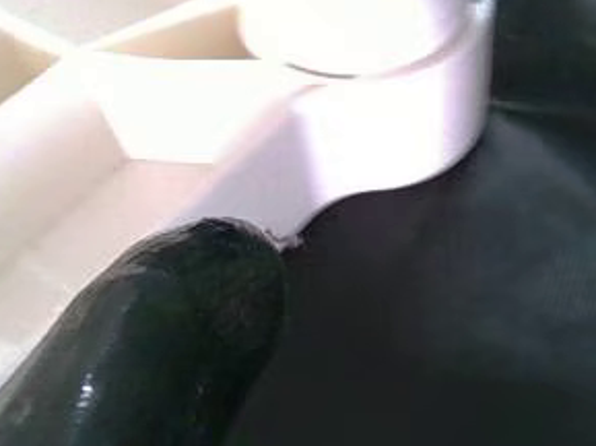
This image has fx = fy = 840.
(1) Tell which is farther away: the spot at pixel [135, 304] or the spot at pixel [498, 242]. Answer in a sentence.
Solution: Looking at the spot at pixel [135, 304] and the spot at pixel [498, 242], the one further back is the spot at pixel [498, 242].
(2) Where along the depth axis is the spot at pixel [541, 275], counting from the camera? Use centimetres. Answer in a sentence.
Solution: The distance between the lens and the spot at pixel [541, 275] is 16.7 centimetres.
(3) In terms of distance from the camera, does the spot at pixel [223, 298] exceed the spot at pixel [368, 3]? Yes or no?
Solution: no
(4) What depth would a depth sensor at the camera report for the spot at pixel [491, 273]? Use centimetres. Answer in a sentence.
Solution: The distance from the camera to the spot at pixel [491, 273] is 17.0 centimetres.
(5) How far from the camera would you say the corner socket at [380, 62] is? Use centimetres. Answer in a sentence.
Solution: The camera is separated from the corner socket at [380, 62] by 15.4 centimetres.
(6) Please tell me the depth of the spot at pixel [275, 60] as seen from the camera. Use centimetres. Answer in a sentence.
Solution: Seen from the camera, the spot at pixel [275, 60] lies at a depth of 15.7 centimetres.
